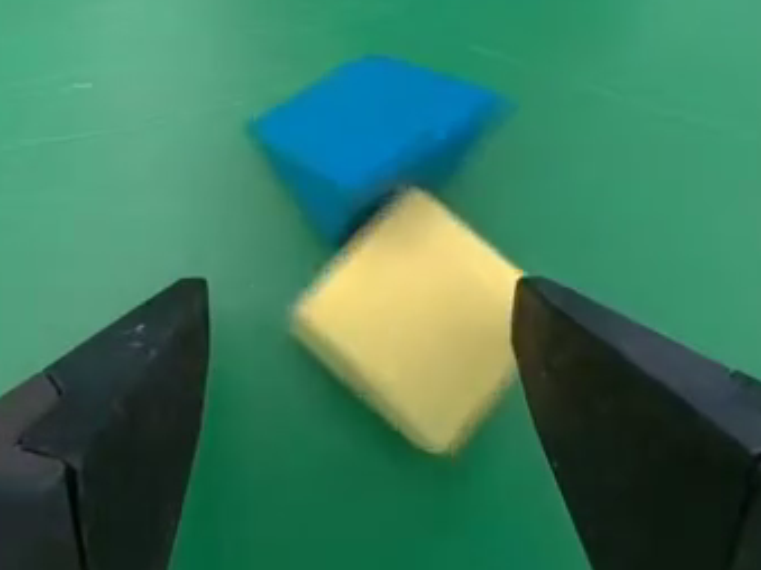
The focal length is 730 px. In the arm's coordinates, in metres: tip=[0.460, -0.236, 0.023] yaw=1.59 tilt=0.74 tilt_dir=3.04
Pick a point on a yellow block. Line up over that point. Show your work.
Yellow block: pixel (411, 319)
Spot straight below the gripper: (360, 324)
Error right in the picture: about 0.008 m
Error up in the picture: about 0.001 m
Picture right, in the arm's axes = (cos(yaw), sin(yaw)) = (cos(1.59), sin(1.59)) = (-0.019, 1.000)
Picture up, in the arm's axes = (-sin(yaw), cos(yaw)) = (-1.000, -0.019)
Move = error right * picture right + error up * picture up = 0.008 * (-0.019, 1.000) + 0.001 * (-1.000, -0.019) = (-0.001, 0.008) m
New position = tip + move = (0.460, -0.236) + (-0.001, 0.008) = (0.459, -0.228) m
Length of the move = sqrt((-0.001)^2 + 0.008^2) = 0.008 m
Lined up before the move (within 0.02 m)? 0.008 < 0.02, so yes
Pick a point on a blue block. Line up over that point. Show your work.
Blue block: pixel (369, 138)
Spot straight below the gripper: (360, 324)
Error right in the picture: about 0.003 m
Error up in the picture: about 0.031 m
Picture right, in the arm's axes = (cos(yaw), sin(yaw)) = (cos(1.59), sin(1.59)) = (-0.019, 1.000)
Picture up, in the arm's axes = (-sin(yaw), cos(yaw)) = (-1.000, -0.019)
Move = error right * picture right + error up * picture up = 0.003 * (-0.019, 1.000) + 0.031 * (-1.000, -0.019) = (-0.031, 0.002) m
New position = tip + move = (0.460, -0.236) + (-0.031, 0.002) = (0.429, -0.234) m
Length of the move = sqrt((-0.031)^2 + 0.002^2) = 0.031 m
Lined up before the move (within 0.02 m)? 0.031 >= 0.02, so no
